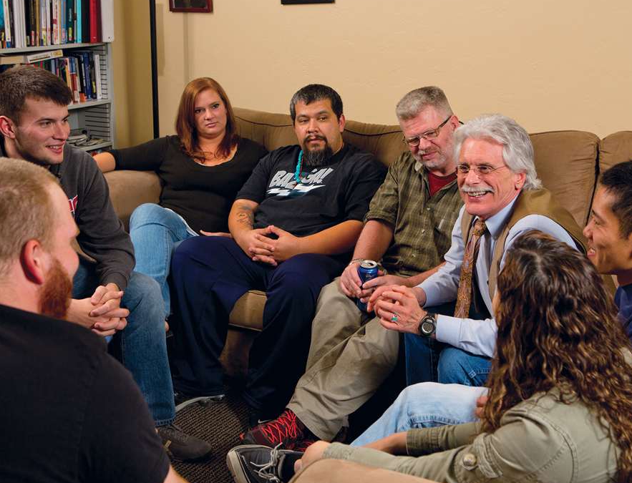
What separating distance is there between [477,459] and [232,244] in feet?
5.61

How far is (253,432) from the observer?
2.18 m

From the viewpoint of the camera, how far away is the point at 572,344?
3.98ft

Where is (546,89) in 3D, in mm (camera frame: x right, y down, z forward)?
(1016, -669, 3093)

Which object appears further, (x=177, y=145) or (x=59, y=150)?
(x=177, y=145)

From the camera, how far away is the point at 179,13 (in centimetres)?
400

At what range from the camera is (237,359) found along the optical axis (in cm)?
264

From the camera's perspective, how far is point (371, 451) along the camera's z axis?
1326mm

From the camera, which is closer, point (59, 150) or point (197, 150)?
point (59, 150)

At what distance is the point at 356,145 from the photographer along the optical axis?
299 cm

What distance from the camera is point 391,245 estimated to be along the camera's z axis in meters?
2.67

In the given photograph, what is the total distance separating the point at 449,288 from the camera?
2.24 meters

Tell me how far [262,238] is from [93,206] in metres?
0.63

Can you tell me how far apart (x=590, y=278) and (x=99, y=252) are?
1644 mm

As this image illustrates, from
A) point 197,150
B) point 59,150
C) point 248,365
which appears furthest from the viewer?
point 197,150

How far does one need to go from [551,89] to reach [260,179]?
134 centimetres

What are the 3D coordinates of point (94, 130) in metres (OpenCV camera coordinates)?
(-1.30, -0.65, 4.11)

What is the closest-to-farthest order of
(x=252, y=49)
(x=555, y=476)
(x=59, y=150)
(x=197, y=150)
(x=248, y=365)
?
(x=555, y=476) → (x=59, y=150) → (x=248, y=365) → (x=197, y=150) → (x=252, y=49)

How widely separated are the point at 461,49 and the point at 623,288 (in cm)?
188

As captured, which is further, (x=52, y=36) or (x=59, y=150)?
(x=52, y=36)

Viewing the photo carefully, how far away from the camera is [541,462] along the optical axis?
1.11 metres

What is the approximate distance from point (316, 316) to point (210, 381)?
0.50 meters

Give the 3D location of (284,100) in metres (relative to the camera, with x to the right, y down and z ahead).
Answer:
(-0.17, -0.76, 3.79)
